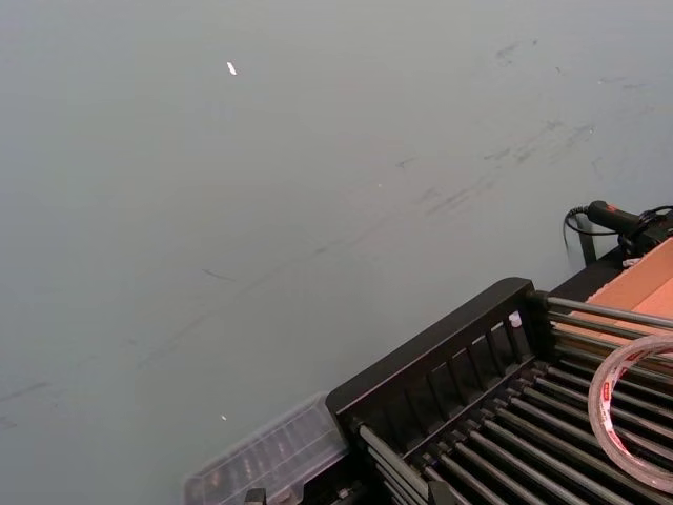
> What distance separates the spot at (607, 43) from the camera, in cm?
53.9
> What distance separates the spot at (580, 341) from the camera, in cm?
39.5
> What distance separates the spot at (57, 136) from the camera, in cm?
34.8
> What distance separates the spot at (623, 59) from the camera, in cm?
56.0
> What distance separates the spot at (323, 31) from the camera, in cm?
38.0
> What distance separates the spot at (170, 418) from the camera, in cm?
44.8
